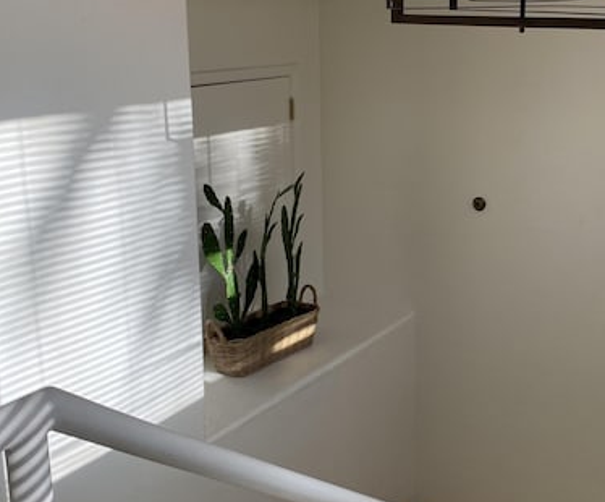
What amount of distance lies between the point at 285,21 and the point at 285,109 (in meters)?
0.39

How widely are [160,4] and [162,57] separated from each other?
0.15m

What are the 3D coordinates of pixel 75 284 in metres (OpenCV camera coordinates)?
(-0.60, 0.09, 2.25)

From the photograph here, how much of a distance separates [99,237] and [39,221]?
0.21 m

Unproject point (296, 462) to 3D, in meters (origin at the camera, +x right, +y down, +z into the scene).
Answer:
(-0.02, 0.81, 3.26)

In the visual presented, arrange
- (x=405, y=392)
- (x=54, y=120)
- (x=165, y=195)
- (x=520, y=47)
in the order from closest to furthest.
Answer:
(x=54, y=120), (x=165, y=195), (x=520, y=47), (x=405, y=392)

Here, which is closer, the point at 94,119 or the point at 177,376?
the point at 94,119

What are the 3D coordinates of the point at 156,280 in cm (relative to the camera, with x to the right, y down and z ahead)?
(-43, 9, 252)

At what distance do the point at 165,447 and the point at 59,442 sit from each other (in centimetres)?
128

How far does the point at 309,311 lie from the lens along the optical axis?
3534 mm

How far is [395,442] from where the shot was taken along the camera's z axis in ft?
12.9

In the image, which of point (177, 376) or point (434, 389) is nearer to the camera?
point (177, 376)

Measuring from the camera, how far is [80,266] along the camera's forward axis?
226cm

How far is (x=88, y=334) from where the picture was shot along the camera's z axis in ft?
7.60

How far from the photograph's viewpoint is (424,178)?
3.68 m

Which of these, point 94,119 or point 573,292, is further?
point 573,292

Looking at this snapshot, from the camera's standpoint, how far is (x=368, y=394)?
3651mm

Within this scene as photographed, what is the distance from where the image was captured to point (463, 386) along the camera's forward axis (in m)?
3.83

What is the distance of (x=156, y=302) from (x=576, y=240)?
176cm

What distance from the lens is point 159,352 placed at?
258 cm

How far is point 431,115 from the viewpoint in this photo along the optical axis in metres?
3.59

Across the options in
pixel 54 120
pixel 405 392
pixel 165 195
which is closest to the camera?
pixel 54 120

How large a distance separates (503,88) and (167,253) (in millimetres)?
1635
